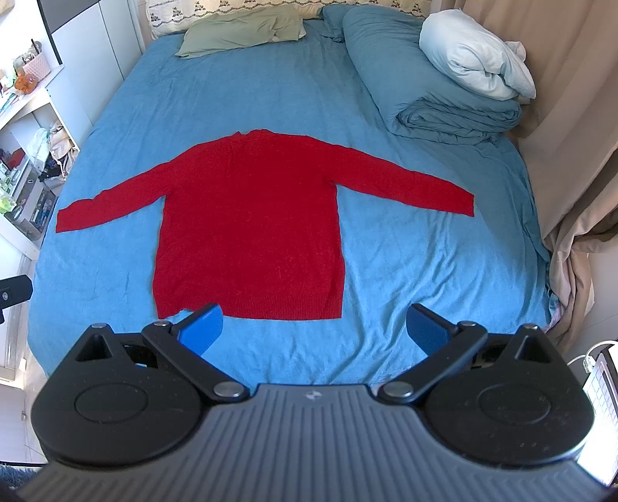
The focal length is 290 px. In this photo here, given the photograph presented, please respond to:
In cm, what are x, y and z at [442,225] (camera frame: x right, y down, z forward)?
(32.9, -5.4, 70.0)

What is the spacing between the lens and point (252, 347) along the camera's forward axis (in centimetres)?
53.3

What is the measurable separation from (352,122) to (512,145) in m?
0.654

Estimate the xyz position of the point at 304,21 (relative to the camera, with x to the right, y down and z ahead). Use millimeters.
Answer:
(-71, -1324, 1303)

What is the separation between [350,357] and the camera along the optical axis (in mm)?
536

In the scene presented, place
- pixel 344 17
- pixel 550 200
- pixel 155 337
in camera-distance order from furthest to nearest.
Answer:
pixel 344 17 → pixel 550 200 → pixel 155 337

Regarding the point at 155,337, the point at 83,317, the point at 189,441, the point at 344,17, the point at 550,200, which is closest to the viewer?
the point at 189,441

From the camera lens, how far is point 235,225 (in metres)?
0.669

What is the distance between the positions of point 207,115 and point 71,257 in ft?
2.197

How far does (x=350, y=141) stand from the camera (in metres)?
0.845

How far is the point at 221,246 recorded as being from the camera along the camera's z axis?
63.8cm

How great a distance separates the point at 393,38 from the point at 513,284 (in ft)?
3.352

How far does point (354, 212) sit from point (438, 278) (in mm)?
261

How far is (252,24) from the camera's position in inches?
45.23

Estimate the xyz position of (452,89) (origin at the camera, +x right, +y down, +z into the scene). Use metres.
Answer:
(0.436, -0.505, 0.744)

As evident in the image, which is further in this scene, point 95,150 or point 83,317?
point 95,150

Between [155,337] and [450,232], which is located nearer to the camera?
[155,337]

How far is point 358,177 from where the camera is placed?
765mm

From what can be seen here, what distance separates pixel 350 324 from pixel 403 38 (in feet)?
3.699

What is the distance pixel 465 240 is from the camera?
0.685 meters

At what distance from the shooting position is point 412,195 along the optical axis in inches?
29.35

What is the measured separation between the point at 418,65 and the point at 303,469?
1.072m
